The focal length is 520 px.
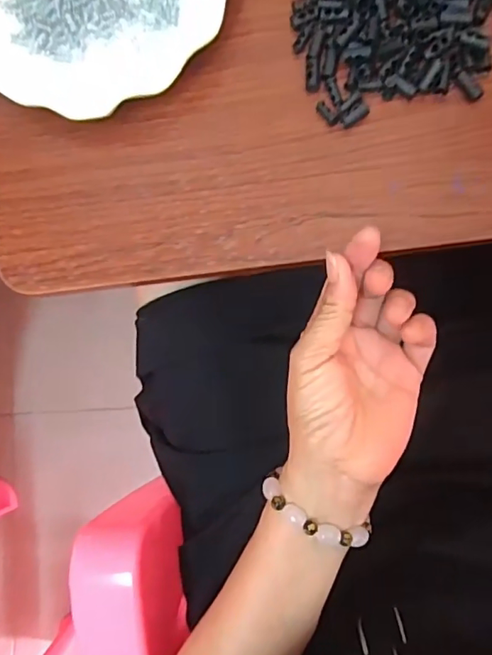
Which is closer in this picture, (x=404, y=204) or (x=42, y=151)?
(x=404, y=204)

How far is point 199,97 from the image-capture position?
345 millimetres

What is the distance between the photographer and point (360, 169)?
0.332 metres

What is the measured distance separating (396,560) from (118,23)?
401 millimetres

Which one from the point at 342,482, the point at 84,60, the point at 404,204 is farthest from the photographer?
the point at 84,60

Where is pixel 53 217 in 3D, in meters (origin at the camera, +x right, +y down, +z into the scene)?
(-0.126, -0.072, 0.359)

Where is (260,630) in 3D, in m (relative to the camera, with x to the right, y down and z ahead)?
(0.009, 0.172, 0.293)

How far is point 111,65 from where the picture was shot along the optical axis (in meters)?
0.351

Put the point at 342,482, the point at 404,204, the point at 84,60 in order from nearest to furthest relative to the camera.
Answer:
the point at 342,482 < the point at 404,204 < the point at 84,60

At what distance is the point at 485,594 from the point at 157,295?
31.2 cm

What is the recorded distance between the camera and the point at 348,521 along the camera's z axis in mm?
278

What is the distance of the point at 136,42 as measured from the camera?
0.352 meters

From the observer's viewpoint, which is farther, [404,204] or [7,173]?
[7,173]

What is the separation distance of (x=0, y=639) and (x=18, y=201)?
2.549ft

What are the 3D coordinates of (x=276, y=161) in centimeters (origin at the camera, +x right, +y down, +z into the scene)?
(2.1, -10.8, 34.2)

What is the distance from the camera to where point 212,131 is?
1.132 ft

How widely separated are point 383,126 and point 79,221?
20.7 centimetres

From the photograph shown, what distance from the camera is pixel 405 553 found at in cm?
34.5

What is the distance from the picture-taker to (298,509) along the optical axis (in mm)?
280

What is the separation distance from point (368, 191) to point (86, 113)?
0.183 meters

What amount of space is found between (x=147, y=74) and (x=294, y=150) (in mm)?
104

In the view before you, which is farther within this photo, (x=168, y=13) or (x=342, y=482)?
(x=168, y=13)

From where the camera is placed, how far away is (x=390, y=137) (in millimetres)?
330
